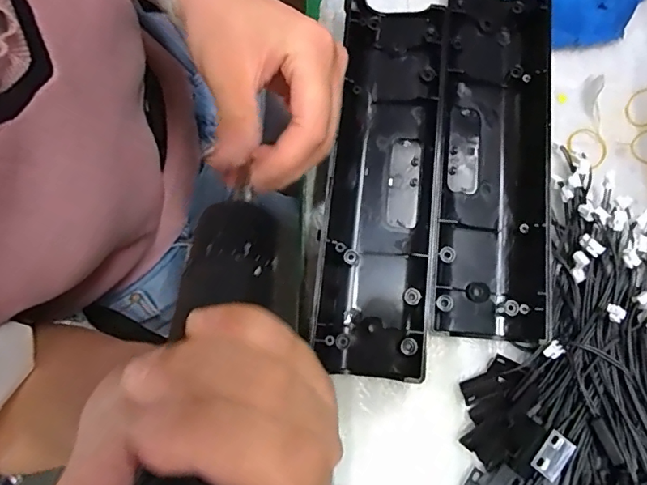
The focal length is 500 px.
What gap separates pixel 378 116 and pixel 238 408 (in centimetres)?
24.3

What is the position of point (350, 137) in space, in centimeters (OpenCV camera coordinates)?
(1.9, -7.2, 33.3)

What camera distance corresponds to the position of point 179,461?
0.132 m

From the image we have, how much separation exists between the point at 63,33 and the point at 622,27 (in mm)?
361

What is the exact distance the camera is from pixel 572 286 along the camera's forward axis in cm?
29.3

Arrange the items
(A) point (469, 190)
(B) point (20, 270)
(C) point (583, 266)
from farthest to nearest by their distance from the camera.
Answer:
(A) point (469, 190), (C) point (583, 266), (B) point (20, 270)

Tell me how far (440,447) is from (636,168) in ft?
0.774

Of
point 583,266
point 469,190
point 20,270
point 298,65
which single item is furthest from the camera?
point 469,190

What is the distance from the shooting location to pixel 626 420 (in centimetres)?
26.1

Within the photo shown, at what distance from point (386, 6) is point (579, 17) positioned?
148mm

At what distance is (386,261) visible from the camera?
319 millimetres

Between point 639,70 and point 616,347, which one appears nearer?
point 616,347

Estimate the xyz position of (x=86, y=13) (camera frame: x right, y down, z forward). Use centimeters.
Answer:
(-12.3, -12.1, 27.2)

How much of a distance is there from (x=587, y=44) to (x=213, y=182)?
0.332m

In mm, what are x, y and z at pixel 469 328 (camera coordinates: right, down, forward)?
(93, 53, 308)

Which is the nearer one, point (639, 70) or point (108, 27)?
point (108, 27)

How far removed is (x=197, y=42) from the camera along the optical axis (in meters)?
0.246

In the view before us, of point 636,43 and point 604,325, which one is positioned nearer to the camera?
point 604,325

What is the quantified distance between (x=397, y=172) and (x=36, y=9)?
8.22 inches

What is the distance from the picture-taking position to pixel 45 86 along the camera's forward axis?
24.5cm

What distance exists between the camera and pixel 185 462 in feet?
0.432

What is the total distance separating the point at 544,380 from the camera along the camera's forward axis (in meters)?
0.288

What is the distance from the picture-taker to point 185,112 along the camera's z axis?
0.448 meters
